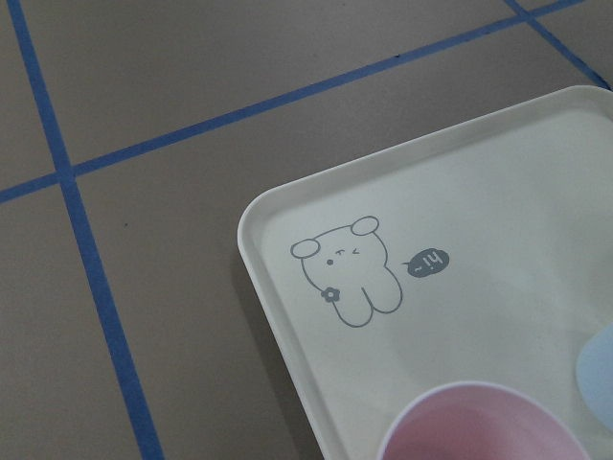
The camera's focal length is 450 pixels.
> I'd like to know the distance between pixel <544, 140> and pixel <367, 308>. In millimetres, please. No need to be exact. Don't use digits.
one hundred ninety millimetres
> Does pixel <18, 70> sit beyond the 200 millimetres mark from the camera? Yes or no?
yes
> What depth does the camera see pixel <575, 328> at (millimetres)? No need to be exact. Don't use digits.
two hundred fifty-eight millimetres
